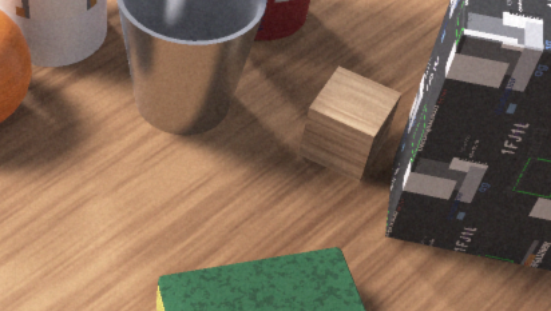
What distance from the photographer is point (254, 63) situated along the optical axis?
65.7cm

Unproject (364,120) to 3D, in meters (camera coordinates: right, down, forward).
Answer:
(0.052, -0.020, 0.576)

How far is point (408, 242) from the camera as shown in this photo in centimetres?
57.4

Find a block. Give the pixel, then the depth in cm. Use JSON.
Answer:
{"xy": [348, 123], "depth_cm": 57.2}

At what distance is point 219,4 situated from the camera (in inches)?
23.84

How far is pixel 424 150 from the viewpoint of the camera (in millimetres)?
515

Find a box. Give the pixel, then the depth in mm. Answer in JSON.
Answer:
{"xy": [526, 110], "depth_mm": 484}

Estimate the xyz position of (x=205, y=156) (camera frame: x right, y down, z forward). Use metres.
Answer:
(-0.043, 0.001, 0.597)

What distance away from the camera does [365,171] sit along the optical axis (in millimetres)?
603

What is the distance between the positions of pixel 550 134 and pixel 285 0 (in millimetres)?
217

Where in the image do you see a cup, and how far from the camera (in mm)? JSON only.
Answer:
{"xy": [190, 11], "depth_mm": 614}

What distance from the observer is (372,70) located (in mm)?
667

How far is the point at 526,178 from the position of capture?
0.519 m

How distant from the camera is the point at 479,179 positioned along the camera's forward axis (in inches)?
20.68
